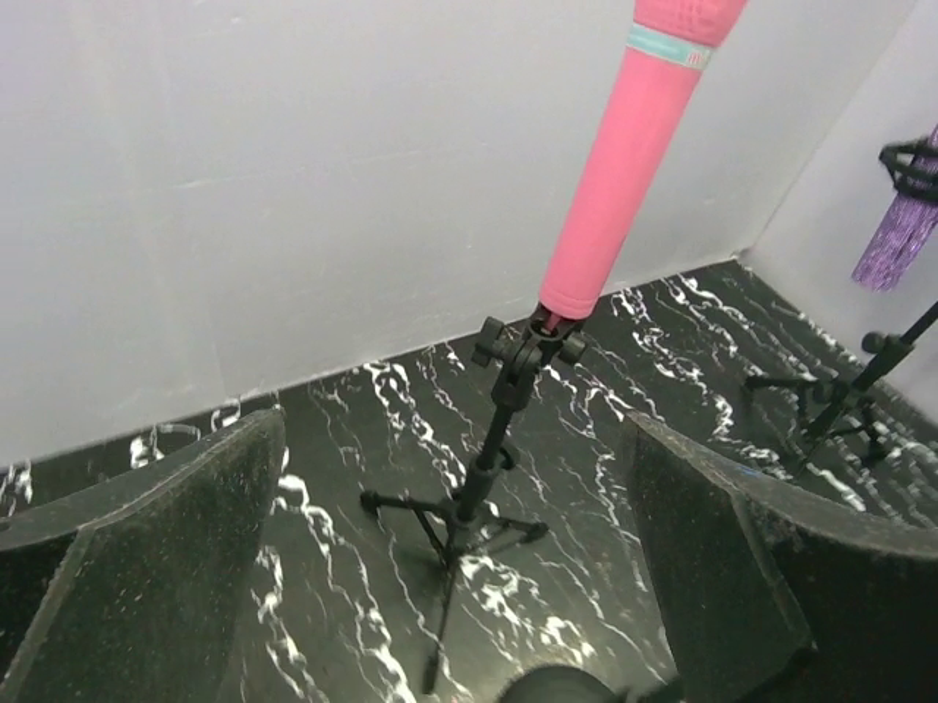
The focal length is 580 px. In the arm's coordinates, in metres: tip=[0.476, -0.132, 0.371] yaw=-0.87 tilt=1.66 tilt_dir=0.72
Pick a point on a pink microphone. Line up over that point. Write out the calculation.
Pink microphone: at (676, 35)
Going straight down, the gripper lands: below the image
Gap right in the image ~ 0.081 m
Gap up in the image ~ 0.163 m
Image right, in the arm's axes = (cos(yaw), sin(yaw)) = (cos(-0.87), sin(-0.87)) = (0.645, -0.764)
Image up, in the arm's axes = (-sin(yaw), cos(yaw)) = (0.764, 0.645)
Move = gap right * image right + gap up * image up = 0.081 * (0.645, -0.764) + 0.163 * (0.764, 0.645) = (0.177, 0.043) m
Target = tip + move = (0.476, -0.132) + (0.177, 0.043) = (0.653, -0.089) m
Length of the move = sqrt(0.177**2 + 0.043**2) = 0.182 m
Lined up to begin with (within 0.02 m)? 0.182 >= 0.02, so no
